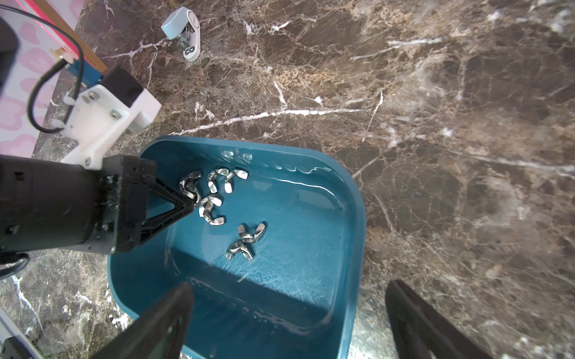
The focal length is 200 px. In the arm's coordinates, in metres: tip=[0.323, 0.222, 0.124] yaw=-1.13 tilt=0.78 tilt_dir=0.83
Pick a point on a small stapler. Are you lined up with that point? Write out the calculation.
Small stapler: at (183, 34)
Where the gripper would land if lowered straight down: (326, 263)
Error right in the picture ≈ -0.187 m
Error up in the picture ≈ 0.288 m
Picture right, in the arm's axes = (cos(yaw), sin(yaw)) = (cos(-1.13), sin(-1.13)) = (0.427, -0.904)
Picture up, in the arm's axes = (-sin(yaw), cos(yaw)) = (0.904, 0.427)
Move = error right * picture right + error up * picture up = -0.187 * (0.427, -0.904) + 0.288 * (0.904, 0.427) = (0.181, 0.292) m
Goal = tip + move = (0.323, 0.222) + (0.181, 0.292) = (0.504, 0.514) m
Distance to move = sqrt(0.181^2 + 0.292^2) = 0.344 m
Lined up (within 0.02 m)? 0.344 >= 0.02, so no
